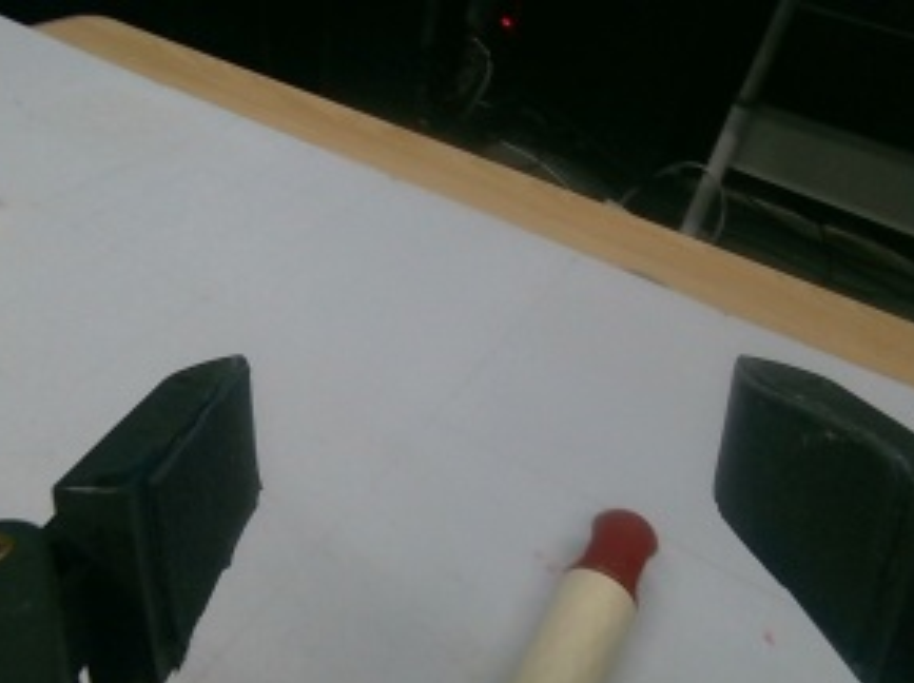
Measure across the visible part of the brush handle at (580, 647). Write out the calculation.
True size ≈ 2.2 cm
Endpoints: (538, 626), (611, 663)
Size in pixels = √((611 − 538)² + (663 − 626)²) = 82 px
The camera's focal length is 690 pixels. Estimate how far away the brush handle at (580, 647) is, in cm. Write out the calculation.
Distance = focal length × true size / size in pixels = 690 × 2.2 / 82 = 18.5 cm
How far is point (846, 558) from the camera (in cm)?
7.7
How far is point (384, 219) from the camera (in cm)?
37.2
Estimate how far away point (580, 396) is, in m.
0.287
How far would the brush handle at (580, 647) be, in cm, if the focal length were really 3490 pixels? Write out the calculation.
Distance = focal length × true size / size in pixels = 3490 × 2.2 / 82 = 93.6 cm
